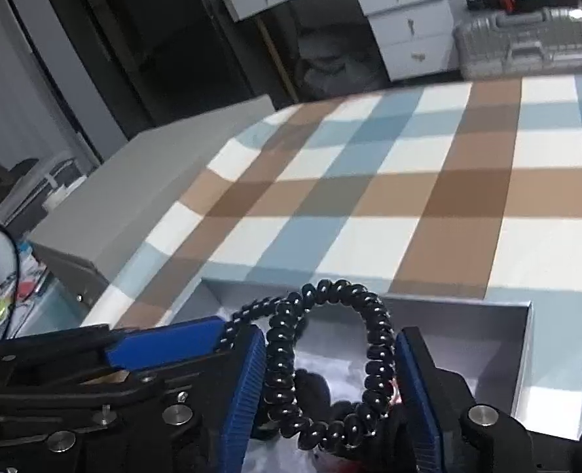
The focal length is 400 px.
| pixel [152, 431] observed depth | 7.2 cm |
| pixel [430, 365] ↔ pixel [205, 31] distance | 199.7 cm |
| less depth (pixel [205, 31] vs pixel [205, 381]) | pixel [205, 381] |
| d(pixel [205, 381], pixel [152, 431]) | 2.3 cm |
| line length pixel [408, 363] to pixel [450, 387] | 1.5 cm |
